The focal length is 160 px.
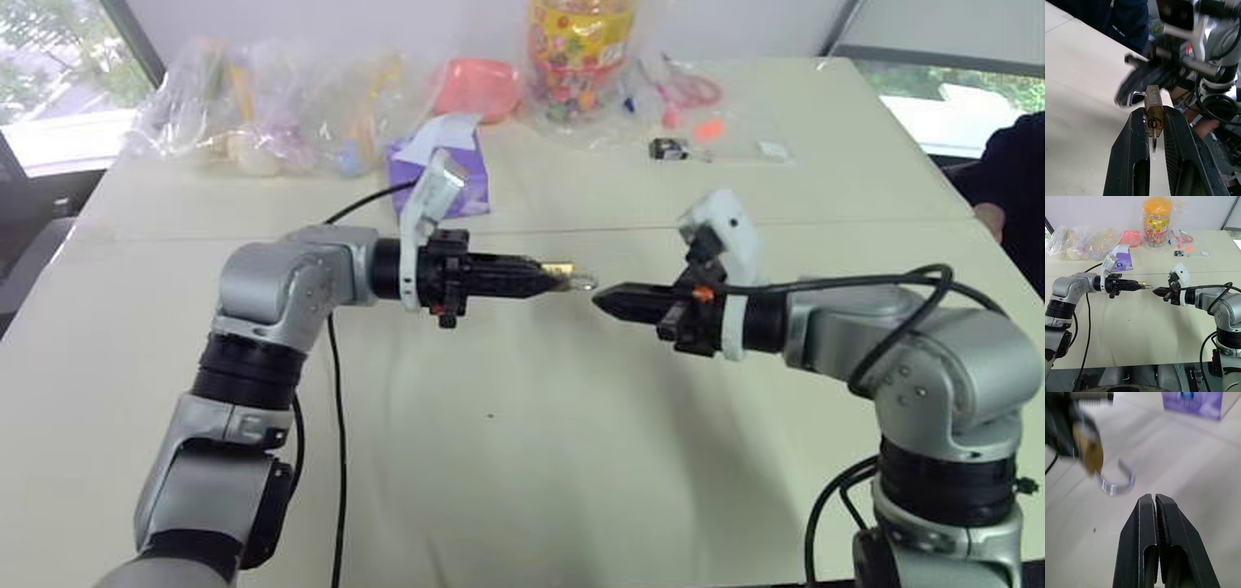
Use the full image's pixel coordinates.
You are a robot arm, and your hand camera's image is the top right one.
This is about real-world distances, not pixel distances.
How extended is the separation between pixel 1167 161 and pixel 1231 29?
0.686ft

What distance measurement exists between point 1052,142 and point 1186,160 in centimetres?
18.2

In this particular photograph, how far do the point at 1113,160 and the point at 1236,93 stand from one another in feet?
1.029

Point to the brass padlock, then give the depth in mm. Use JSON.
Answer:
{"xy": [1153, 109], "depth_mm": 92}

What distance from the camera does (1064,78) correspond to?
11.38 inches

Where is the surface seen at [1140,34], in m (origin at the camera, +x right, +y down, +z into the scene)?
(-0.014, -0.319, 0.799)

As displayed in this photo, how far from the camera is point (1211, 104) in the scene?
0.307 meters

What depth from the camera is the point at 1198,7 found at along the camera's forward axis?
14.1cm

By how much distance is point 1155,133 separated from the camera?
0.307 ft

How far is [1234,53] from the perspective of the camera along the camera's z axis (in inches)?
9.16

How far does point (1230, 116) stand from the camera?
30.8 centimetres

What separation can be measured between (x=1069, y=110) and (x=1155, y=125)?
7.43 inches

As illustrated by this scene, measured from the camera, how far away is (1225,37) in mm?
217

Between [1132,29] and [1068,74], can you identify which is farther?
[1132,29]

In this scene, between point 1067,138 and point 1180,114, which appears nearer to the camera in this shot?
point 1180,114

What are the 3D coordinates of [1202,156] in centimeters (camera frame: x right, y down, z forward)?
(2.3, 2.2, 6.1)

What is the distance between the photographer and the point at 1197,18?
0.496 feet

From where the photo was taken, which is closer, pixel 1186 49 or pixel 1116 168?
pixel 1116 168
